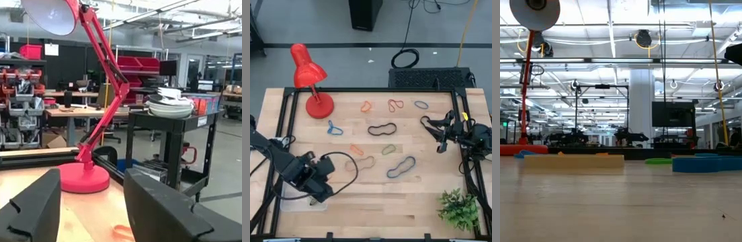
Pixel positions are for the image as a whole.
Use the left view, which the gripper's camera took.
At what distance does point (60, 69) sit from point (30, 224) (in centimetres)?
502.8

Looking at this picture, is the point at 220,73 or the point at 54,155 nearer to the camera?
the point at 54,155

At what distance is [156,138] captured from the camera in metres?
4.440

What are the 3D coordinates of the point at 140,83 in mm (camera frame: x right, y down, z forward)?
(328, -690, 5167)

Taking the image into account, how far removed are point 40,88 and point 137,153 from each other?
1.680m

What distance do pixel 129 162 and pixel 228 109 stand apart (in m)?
5.006

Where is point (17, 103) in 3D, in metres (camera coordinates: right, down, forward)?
(-0.874, -0.153, 2.154)

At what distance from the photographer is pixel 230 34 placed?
619.4 cm

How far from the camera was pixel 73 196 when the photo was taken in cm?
57.4

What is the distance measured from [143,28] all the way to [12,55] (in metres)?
4.239

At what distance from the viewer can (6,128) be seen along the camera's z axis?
7.150 feet

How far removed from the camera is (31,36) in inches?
186.75

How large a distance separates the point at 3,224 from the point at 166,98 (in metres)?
2.163

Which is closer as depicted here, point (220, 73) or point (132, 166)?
point (132, 166)

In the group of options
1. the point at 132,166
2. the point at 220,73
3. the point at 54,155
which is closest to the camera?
the point at 54,155

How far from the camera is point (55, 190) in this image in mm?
82

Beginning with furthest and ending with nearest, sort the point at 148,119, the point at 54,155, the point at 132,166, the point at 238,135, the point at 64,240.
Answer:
the point at 238,135
the point at 132,166
the point at 148,119
the point at 54,155
the point at 64,240

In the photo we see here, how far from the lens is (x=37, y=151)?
0.826 metres

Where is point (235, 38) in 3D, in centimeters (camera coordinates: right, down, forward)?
(235.8, -173.4, 635.3)

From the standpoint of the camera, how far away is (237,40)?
6.364m

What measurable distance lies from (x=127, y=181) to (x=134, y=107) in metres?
2.540

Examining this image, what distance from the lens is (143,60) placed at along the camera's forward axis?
5215 mm

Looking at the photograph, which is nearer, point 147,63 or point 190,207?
point 190,207
